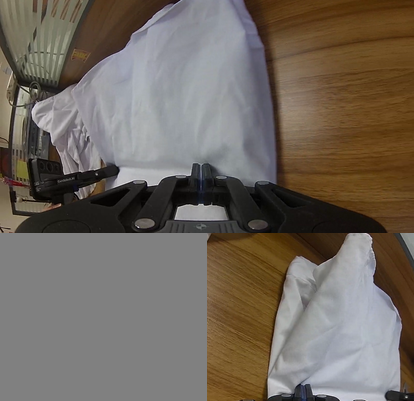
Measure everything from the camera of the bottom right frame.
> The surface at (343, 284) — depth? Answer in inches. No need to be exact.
6 in
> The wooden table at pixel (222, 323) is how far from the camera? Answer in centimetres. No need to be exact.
14 cm
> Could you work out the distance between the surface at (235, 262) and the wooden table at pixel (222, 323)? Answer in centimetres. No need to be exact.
7 cm
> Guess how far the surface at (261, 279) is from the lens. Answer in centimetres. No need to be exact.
18 cm
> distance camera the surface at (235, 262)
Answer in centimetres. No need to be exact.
16 cm
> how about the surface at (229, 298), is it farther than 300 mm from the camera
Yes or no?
No
